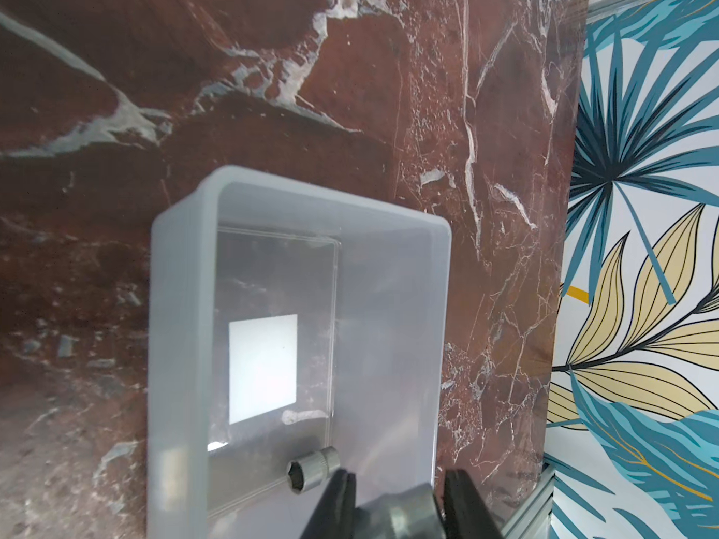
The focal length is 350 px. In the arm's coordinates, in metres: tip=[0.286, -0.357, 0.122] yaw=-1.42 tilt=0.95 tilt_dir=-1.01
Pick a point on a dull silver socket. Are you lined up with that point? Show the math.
Dull silver socket: pixel (399, 530)
Where the gripper would land if lowered vertically: (222, 385)
Offset right in the picture ≈ -0.012 m (as if seen from straight overhead; perspective puts the point's pixel right of the landing spot)
Offset up in the picture ≈ 0.000 m
Picture right, in the arm's axes = (cos(yaw), sin(yaw)) = (cos(-1.42), sin(-1.42)) = (0.150, -0.989)
Picture up, in the arm's axes = (-sin(yaw), cos(yaw)) = (0.989, 0.150)
Move = offset right × picture right + offset up × picture up = -0.012 × (0.150, -0.989) + 0.000 × (0.989, 0.150) = (-0.002, 0.012) m
Goal = tip + move = (0.286, -0.357) + (-0.002, 0.012) = (0.284, -0.345) m
Distance to move = √((-0.002)² + 0.012²) = 0.012 m
Lined up (within 0.02 m)? 0.012 < 0.02, so yes
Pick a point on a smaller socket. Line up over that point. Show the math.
Smaller socket: pixel (314, 468)
Where the gripper would land if lowered vertically: (222, 385)
Offset right in the picture ≈ 0.036 m
Offset up in the picture ≈ -0.050 m
Picture right, in the arm's axes = (cos(yaw), sin(yaw)) = (cos(-1.42), sin(-1.42)) = (0.150, -0.989)
Picture up, in the arm's axes = (-sin(yaw), cos(yaw)) = (0.989, 0.150)
Move = offset right × picture right + offset up × picture up = 0.036 × (0.150, -0.989) + (-0.050) × (0.989, 0.150) = (-0.044, -0.043) m
Goal = tip + move = (0.286, -0.357) + (-0.044, -0.043) = (0.242, -0.400) m
Distance to move = √((-0.044)² + (-0.043)²) = 0.062 m
Lined up before moving (within 0.02 m)? 0.062 ≥ 0.02, so no
